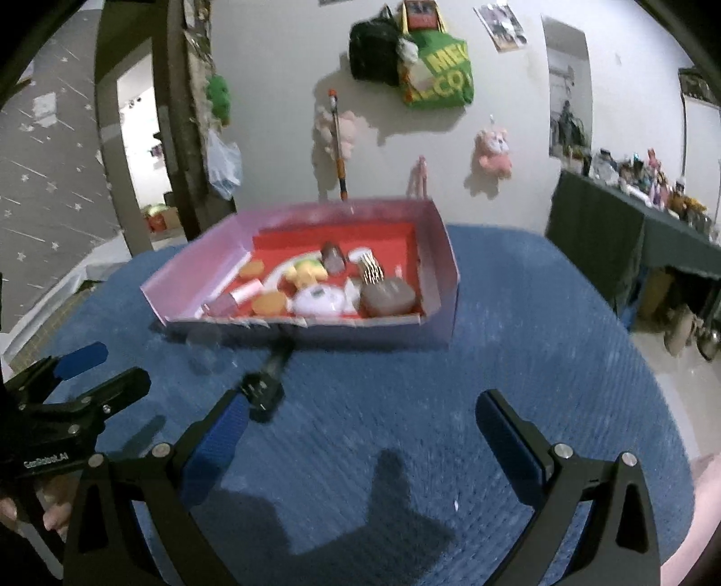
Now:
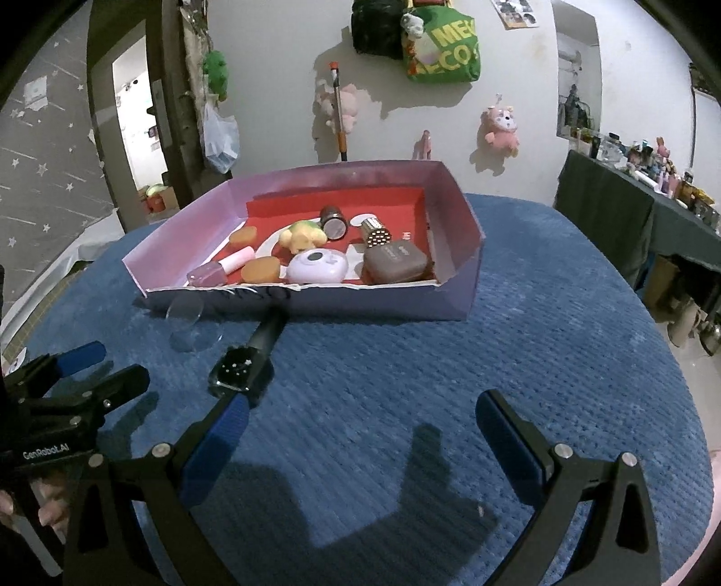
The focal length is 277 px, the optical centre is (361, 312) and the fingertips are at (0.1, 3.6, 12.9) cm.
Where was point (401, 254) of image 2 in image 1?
[393, 291]
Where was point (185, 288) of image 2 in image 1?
[204, 320]
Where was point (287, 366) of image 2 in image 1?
[296, 388]
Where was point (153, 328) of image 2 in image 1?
[173, 353]
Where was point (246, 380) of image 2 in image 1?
[261, 400]
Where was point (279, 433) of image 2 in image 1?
[290, 444]
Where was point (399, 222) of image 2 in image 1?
[392, 257]
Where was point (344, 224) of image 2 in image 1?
[343, 260]
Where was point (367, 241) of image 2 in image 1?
[363, 277]
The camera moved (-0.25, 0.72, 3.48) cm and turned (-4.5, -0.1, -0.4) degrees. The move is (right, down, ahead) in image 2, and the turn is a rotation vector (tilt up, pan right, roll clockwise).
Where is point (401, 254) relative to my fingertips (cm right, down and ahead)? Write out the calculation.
Match in image 1: (393, 291)
Lens distortion: too large to triangulate
Depth by eye ≈ 22.6 cm
Right of the camera ≈ 3.4 cm
Down from the camera ≈ -4.9 cm
From the fingertips = (right, down, depth) - fingertips = (3.4, -4.9, 22.6) - (0.1, 3.6, 12.9) = (3.3, -8.5, 9.7) cm
Would the fingertips close on that exact spot? no
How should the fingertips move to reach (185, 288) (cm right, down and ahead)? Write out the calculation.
Match in image 1: (204, 320)
Lens distortion: too large to triangulate
Depth by eye ≈ 19.0 cm
Right of the camera ≈ -14.1 cm
Down from the camera ≈ -1.9 cm
From the fingertips = (right, down, depth) - fingertips = (-14.1, -1.9, 19.0) - (0.1, 3.6, 12.9) = (-14.2, -5.5, 6.1) cm
Would the fingertips close on that exact spot? no
